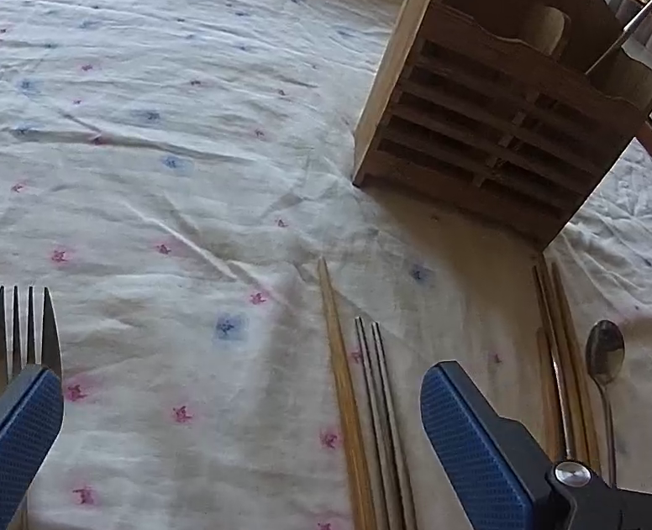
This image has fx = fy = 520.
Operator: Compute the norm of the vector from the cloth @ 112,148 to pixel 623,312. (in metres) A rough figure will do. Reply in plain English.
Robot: Somewhere around 0.34 meters.
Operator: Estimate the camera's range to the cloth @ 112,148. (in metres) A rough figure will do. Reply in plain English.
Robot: It's 0.25 meters away.
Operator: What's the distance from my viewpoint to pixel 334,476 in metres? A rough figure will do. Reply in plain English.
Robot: Around 0.18 meters.
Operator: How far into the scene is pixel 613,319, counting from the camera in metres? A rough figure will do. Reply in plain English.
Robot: I'd say 0.31 meters.
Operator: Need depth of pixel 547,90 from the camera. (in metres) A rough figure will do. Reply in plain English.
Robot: The camera is 0.25 meters from pixel 547,90.
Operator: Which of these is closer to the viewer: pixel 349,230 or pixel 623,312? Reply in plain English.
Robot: That's pixel 349,230.
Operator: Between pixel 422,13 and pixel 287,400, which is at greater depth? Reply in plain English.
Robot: I'd go with pixel 422,13.
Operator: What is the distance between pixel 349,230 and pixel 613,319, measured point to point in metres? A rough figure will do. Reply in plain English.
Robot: About 0.20 meters.
